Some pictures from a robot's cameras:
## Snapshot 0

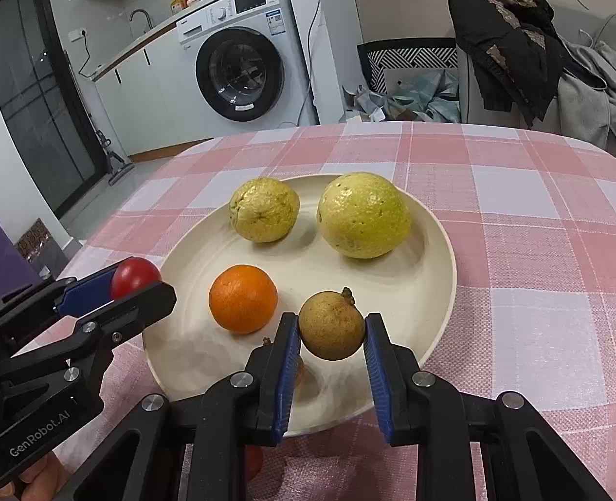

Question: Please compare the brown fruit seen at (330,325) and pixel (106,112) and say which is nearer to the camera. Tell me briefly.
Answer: The brown fruit seen at (330,325), it seems.

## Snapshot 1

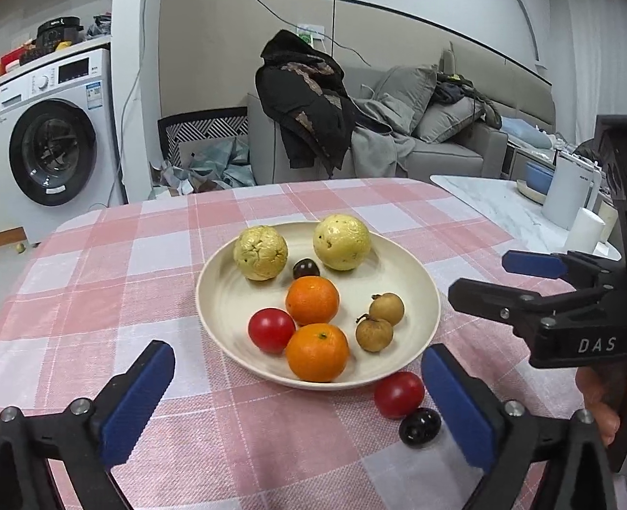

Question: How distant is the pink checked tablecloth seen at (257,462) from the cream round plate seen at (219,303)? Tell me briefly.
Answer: 0.144 metres or so.

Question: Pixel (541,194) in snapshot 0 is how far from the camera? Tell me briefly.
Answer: Roughly 0.205 metres from the viewpoint.

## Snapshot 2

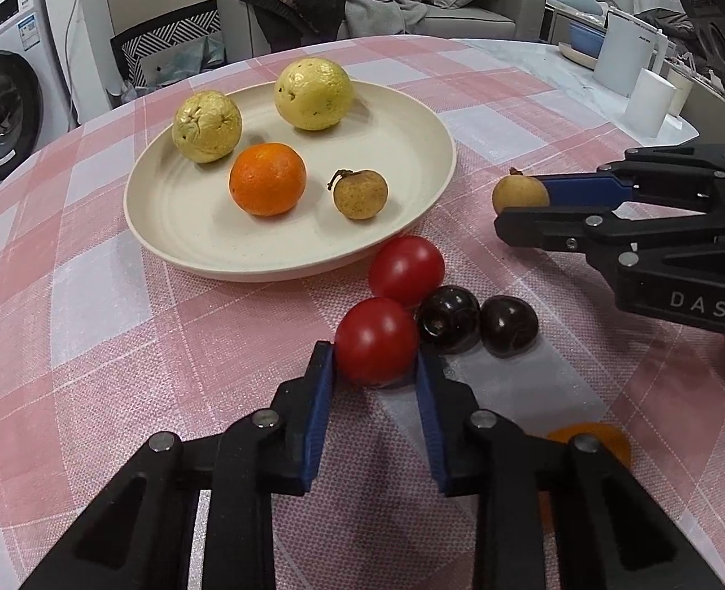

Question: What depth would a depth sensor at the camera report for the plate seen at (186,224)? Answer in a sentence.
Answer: That's 0.191 metres.

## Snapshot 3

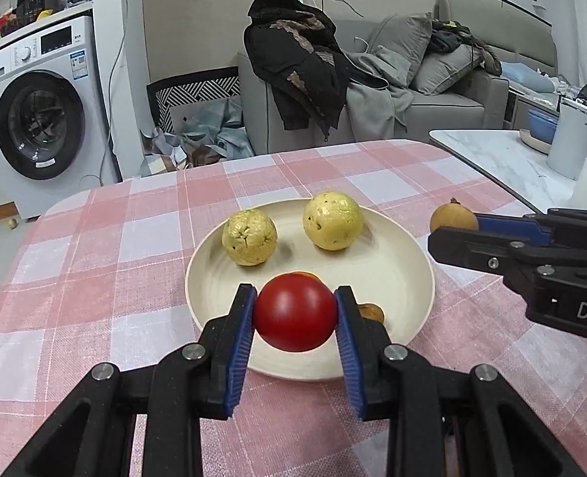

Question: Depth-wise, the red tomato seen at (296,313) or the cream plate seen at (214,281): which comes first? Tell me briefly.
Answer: The red tomato, it seems.

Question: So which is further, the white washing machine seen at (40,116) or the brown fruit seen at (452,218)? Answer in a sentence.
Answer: The white washing machine is the more distant one.

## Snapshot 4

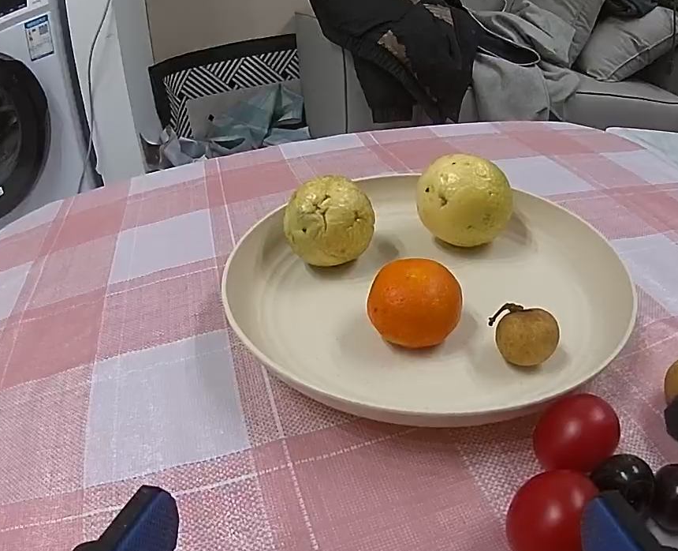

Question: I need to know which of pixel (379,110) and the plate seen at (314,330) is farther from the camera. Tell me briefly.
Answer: Pixel (379,110), I'd say.

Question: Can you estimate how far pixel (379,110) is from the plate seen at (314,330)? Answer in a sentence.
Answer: I'd say 0.974 metres.

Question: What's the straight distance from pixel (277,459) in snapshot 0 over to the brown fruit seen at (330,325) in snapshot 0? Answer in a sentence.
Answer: The distance is about 0.081 metres.

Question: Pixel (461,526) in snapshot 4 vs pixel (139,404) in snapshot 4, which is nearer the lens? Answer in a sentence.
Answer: That's pixel (461,526) in snapshot 4.

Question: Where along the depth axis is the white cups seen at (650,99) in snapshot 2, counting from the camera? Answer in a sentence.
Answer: The white cups seen at (650,99) in snapshot 2 sits about 0.445 metres away.

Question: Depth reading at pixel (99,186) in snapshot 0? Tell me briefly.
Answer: 2.060 metres, roughly.

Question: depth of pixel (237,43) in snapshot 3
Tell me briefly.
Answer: Close to 1.702 metres.

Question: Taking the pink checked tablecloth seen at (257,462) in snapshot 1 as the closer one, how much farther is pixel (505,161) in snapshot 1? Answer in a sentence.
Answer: It's 1.450 metres deeper.

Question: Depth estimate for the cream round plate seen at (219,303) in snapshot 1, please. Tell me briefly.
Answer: 0.252 metres or so.

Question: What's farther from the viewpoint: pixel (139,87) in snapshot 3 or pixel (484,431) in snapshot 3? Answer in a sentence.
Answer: I'd go with pixel (139,87) in snapshot 3.

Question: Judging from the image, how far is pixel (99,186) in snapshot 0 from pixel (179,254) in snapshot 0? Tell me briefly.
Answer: Roughly 2.559 metres.

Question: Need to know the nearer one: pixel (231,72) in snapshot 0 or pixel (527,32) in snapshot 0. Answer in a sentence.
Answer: Pixel (527,32) in snapshot 0 is nearer the lens.

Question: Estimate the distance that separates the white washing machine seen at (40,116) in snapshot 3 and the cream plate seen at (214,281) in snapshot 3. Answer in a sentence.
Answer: The distance is about 1.481 metres.

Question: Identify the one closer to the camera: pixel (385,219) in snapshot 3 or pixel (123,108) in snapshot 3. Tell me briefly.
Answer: Pixel (385,219) in snapshot 3.

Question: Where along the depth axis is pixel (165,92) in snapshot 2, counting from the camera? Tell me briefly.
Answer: Maybe 0.315 metres.

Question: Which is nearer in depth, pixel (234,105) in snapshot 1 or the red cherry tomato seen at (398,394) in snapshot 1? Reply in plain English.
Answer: The red cherry tomato seen at (398,394) in snapshot 1, I think.

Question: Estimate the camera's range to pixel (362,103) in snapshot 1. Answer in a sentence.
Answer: It's 1.498 metres away.

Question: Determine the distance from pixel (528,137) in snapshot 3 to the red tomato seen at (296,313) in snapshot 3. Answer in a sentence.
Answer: That's roughly 1.271 metres.

